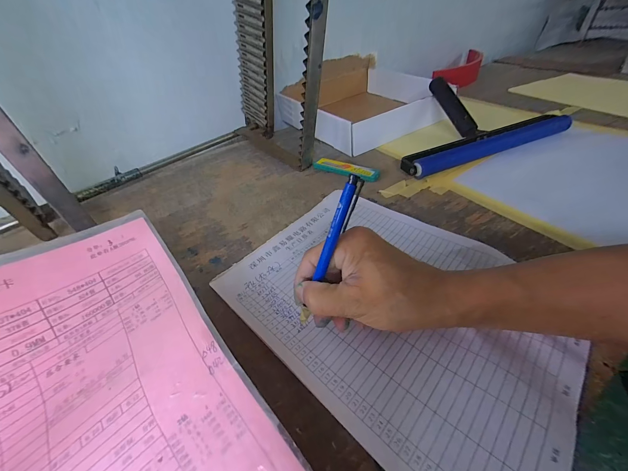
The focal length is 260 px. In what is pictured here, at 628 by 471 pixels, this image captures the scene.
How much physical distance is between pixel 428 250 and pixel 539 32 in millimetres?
1384

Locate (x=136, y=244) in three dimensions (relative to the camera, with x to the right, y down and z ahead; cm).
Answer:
(-14.6, 0.7, 21.8)

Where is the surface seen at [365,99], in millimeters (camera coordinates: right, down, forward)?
(138, -363, 707)

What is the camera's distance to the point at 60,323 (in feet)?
0.594

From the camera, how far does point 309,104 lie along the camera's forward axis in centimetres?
36.3

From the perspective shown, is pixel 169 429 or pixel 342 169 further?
pixel 342 169

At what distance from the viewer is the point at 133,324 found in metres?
0.181

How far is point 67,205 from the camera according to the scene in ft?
0.731

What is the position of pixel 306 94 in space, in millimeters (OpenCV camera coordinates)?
(-10, -186, 349)

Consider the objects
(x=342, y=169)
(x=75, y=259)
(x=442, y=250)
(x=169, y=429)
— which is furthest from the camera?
(x=342, y=169)

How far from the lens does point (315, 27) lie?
0.975 feet

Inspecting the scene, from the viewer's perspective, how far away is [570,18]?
42.63 inches

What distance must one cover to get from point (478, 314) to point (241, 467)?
16.8cm

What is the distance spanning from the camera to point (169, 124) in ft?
1.720

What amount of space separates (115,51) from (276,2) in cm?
29.3

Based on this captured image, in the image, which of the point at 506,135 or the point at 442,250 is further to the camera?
the point at 506,135

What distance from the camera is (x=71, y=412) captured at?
0.498 feet

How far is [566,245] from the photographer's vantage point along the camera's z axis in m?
0.272

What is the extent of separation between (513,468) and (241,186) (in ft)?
1.364

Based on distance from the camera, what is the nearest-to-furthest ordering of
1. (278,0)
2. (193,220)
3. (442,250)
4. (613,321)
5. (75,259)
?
1. (613,321)
2. (75,259)
3. (442,250)
4. (193,220)
5. (278,0)

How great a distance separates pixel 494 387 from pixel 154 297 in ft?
0.805

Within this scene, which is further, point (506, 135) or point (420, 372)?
point (506, 135)

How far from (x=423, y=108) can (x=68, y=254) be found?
0.566m
